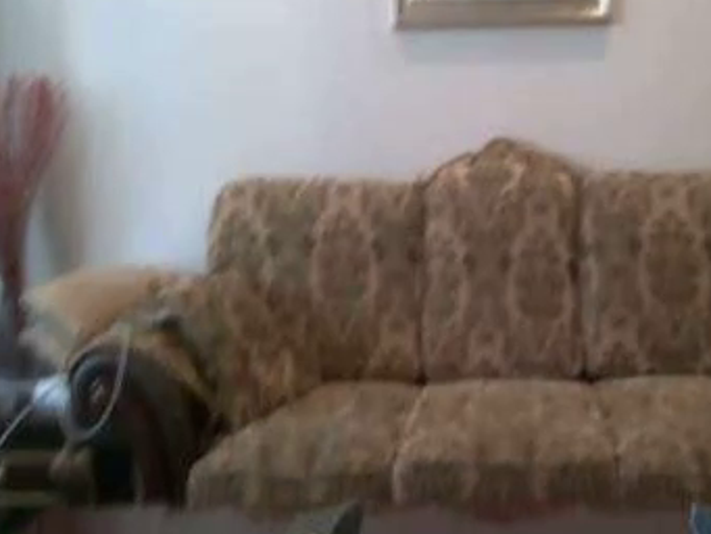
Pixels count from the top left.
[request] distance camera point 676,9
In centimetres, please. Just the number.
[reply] 238
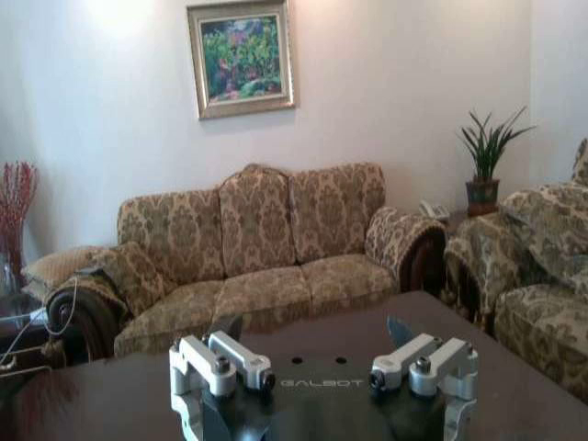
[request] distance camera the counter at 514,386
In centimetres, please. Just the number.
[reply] 80
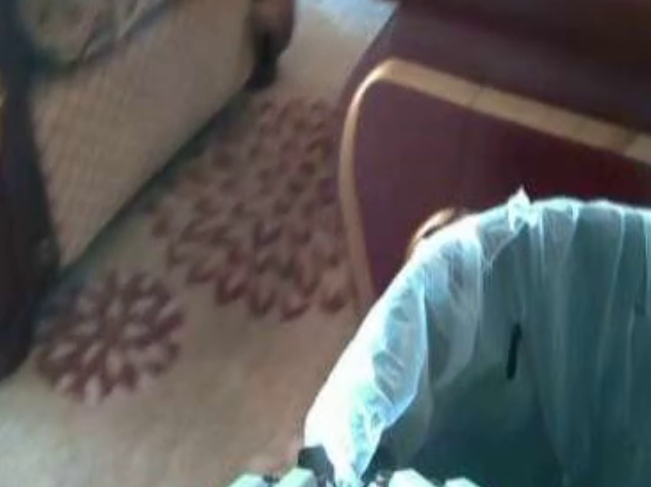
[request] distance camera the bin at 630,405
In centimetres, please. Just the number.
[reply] 29
